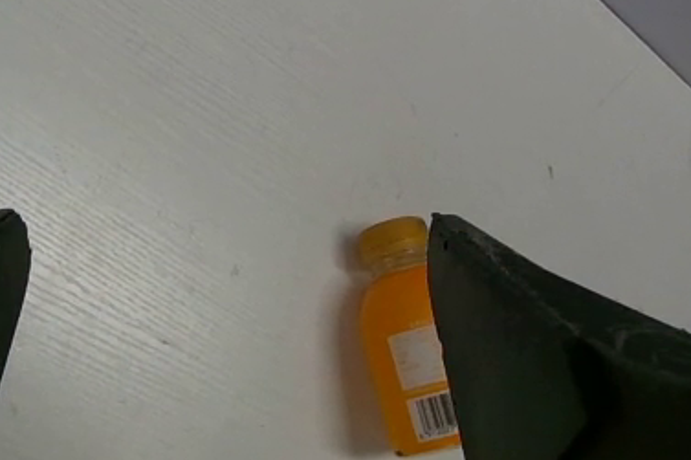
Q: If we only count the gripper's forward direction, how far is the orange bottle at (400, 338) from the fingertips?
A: 0.073 meters
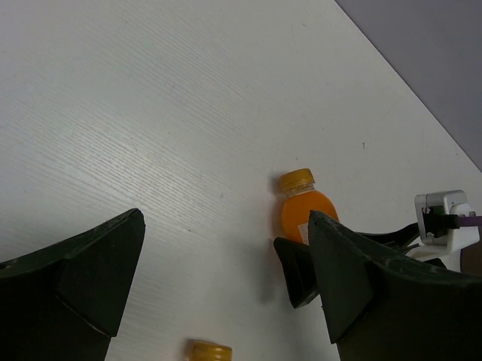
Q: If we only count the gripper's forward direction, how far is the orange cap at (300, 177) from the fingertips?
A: 0.137 meters
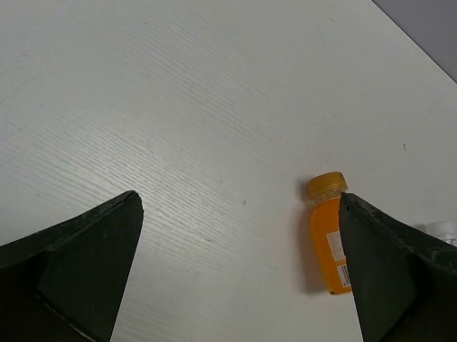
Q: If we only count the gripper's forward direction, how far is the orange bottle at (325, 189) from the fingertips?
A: 0.127 meters
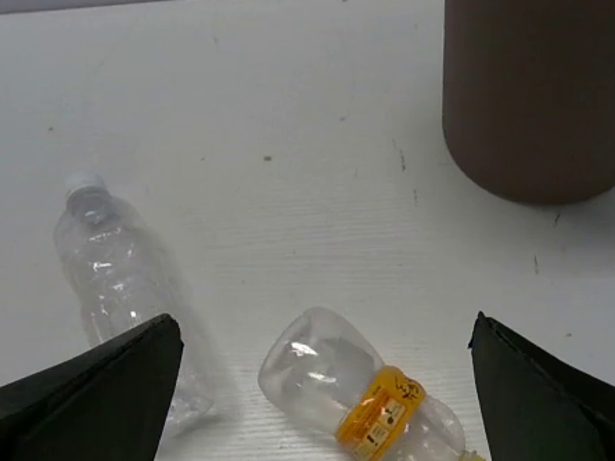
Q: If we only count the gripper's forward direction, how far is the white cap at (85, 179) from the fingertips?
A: 0.264 meters
